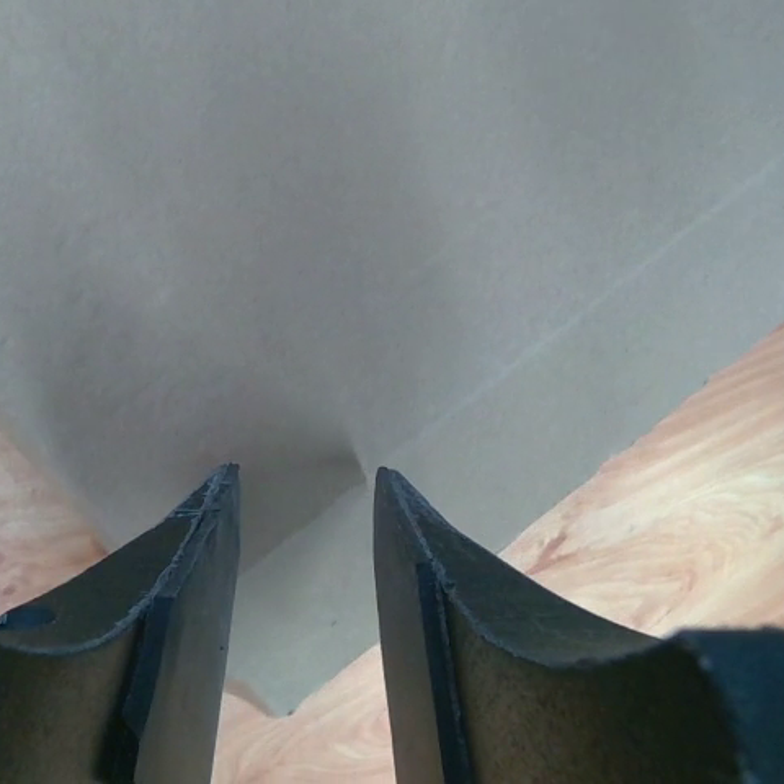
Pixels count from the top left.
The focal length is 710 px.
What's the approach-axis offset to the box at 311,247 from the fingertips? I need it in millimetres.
Ignoring sideways offset, the box at 311,247 is ahead of the fingertips along the gripper's pointing direction by 45 mm.
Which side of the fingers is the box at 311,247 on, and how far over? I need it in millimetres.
For the fingers to line up with the box at 311,247, the hand should shift 1 mm right.
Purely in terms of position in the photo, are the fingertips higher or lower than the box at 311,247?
In the photo, the fingertips appear lower than the box at 311,247.
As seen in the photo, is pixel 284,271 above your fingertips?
Yes.
